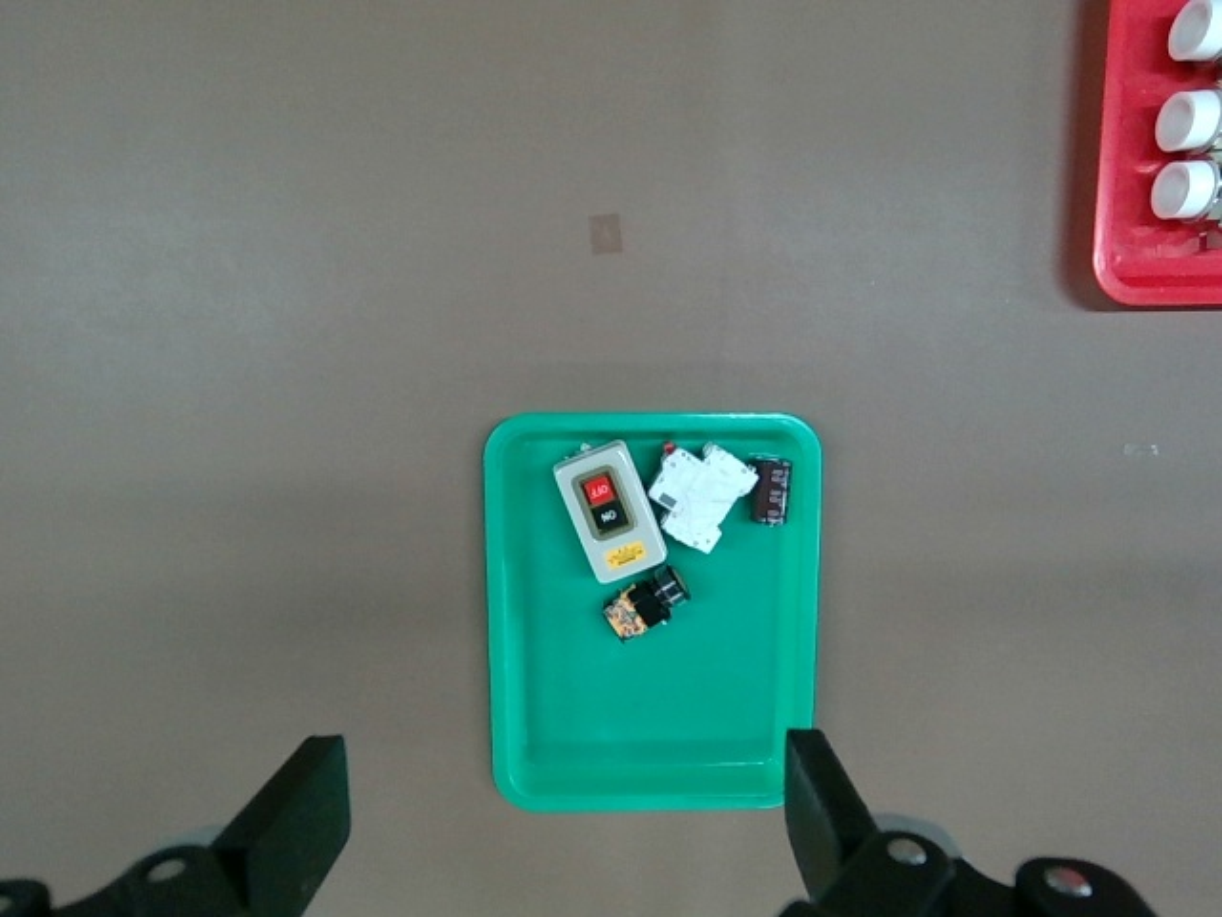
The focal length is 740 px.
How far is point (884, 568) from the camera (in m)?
0.619
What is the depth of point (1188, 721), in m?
0.643
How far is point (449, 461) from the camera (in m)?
0.600
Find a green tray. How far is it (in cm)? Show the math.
Location: (673, 717)
Opposite edges: (653, 415), (653, 809)
Size in pixels = 809 - 415 = 394 px
Physical size ~ 32.8 cm
Depth = focal length * physical size / size in pixels = 740 * 32.8 / 394 = 61.6 cm
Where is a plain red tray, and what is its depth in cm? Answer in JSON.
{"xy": [1152, 262], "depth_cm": 58.7}
